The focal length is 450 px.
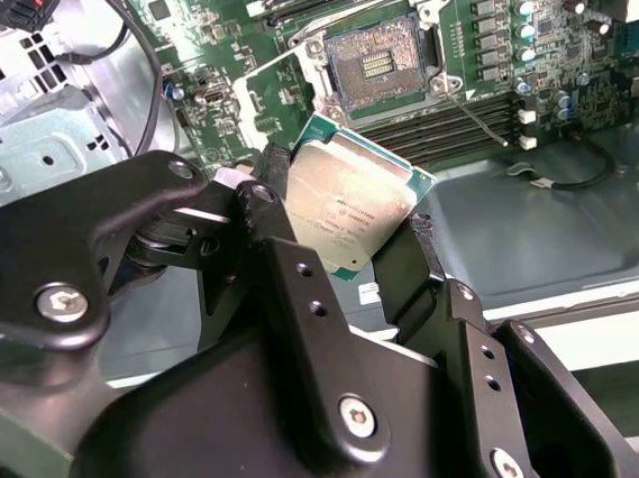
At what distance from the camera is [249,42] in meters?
0.280

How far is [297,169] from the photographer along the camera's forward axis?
141 mm

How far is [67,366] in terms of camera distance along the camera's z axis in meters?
0.061

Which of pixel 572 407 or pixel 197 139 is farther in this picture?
pixel 197 139

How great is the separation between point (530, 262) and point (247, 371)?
0.220 m

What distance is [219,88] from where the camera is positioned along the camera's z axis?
29.6cm

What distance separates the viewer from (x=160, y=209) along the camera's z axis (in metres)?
0.095

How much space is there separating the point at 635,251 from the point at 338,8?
214mm

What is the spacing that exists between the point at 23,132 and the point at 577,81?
0.340 meters

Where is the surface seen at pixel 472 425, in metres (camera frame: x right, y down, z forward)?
(0.026, 0.032, 0.076)

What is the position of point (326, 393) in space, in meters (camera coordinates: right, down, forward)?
(0.001, 0.023, 0.066)

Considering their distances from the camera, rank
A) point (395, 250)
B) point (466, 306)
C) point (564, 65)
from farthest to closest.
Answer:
point (564, 65) → point (395, 250) → point (466, 306)

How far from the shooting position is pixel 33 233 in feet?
0.232

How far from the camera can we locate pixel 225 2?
266 millimetres

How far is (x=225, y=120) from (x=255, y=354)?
0.266m

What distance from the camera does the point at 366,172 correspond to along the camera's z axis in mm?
141

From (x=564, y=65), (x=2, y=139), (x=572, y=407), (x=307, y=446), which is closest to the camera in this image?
(x=307, y=446)

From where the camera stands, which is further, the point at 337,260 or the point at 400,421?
the point at 337,260

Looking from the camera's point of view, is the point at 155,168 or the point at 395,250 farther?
the point at 395,250

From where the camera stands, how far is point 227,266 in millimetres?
113

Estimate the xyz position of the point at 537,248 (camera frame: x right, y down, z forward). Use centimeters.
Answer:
(12.4, 0.5, 25.5)

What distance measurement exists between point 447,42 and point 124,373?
0.922ft

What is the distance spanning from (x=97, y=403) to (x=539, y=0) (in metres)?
0.309
